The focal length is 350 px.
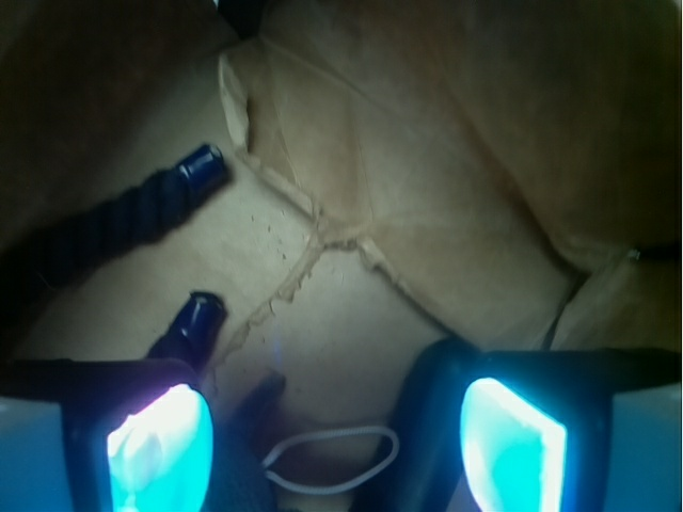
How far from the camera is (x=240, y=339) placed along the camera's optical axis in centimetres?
12.1

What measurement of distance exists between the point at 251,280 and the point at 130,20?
0.301 ft

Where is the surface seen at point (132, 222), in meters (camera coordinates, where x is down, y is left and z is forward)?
(-0.012, 0.062, 0.111)

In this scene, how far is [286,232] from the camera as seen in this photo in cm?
12.6

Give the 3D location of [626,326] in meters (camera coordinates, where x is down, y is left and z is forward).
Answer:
(0.021, -0.097, 0.105)

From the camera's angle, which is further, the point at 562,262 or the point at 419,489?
the point at 562,262

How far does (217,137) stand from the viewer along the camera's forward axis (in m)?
0.126

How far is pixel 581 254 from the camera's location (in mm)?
111

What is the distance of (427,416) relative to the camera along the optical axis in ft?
0.349

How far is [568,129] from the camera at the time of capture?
0.082m

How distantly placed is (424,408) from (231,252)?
0.269 ft

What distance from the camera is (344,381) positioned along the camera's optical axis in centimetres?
12.0

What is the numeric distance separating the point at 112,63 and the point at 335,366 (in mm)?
124

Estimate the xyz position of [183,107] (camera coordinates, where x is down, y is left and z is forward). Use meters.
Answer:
(-0.056, 0.051, 0.125)

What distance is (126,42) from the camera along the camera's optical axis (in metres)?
0.106

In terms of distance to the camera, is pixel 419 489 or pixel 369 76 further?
pixel 369 76

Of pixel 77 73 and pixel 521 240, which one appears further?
pixel 521 240

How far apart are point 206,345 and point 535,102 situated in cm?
11.8

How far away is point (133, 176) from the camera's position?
121mm

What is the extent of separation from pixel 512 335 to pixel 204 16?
0.510 ft

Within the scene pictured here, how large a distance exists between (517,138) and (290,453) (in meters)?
0.122
